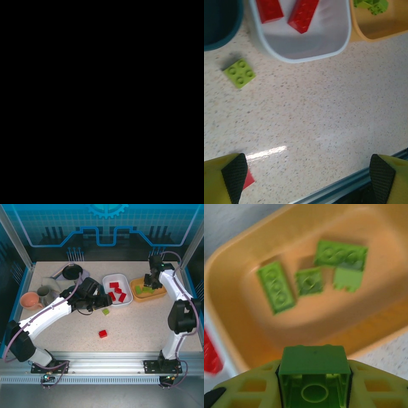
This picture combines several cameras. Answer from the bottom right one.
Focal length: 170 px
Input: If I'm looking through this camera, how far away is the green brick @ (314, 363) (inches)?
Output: Maybe 2.9 in.
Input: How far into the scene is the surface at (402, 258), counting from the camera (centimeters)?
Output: 20.9 cm from the camera.
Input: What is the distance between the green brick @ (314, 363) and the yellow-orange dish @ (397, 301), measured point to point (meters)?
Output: Roughly 0.184 m.
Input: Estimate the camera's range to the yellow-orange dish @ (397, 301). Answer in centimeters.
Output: The depth is 21.3 cm.
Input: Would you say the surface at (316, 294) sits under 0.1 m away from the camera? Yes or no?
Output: No.
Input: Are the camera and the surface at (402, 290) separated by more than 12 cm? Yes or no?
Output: Yes.
